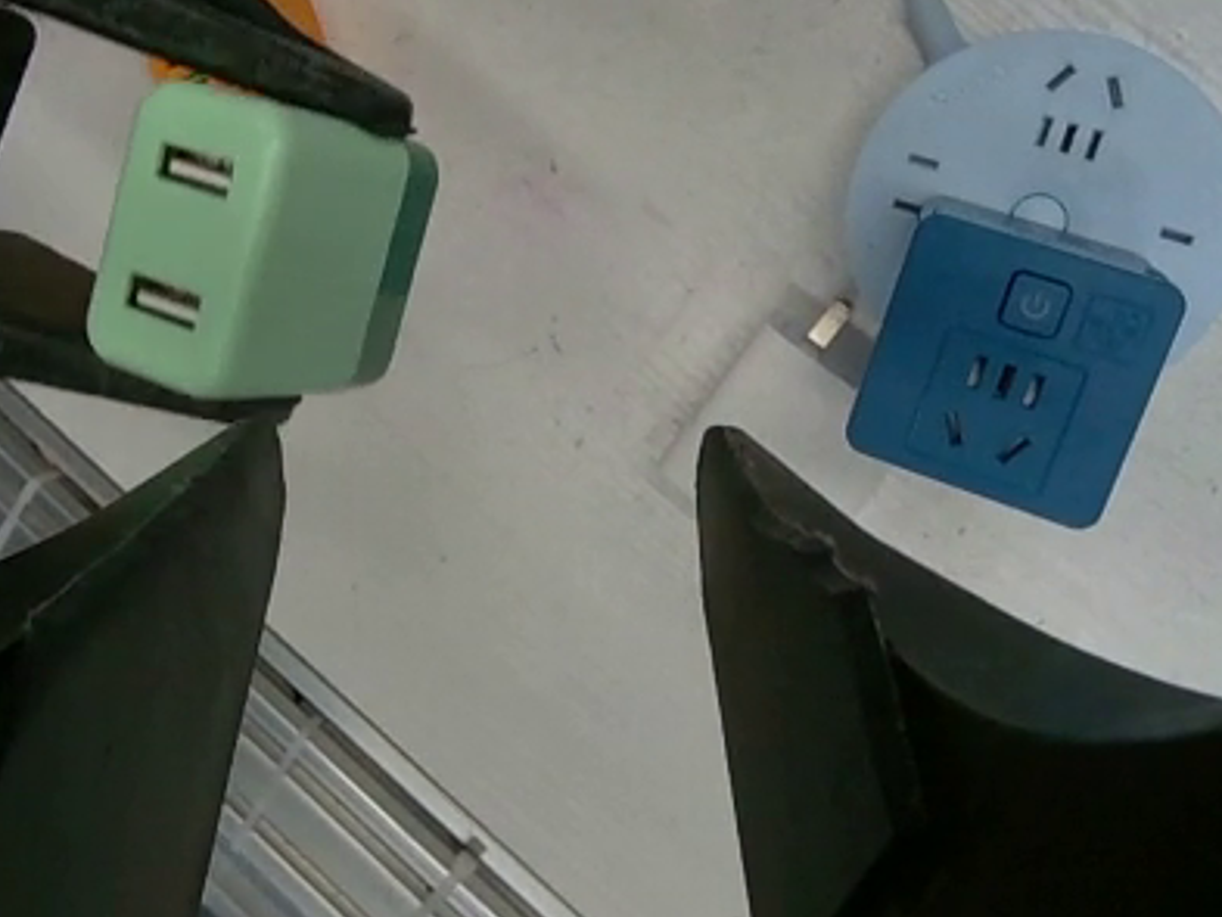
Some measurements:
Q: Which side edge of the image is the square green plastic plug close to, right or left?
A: Left.
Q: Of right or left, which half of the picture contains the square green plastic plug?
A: Left.
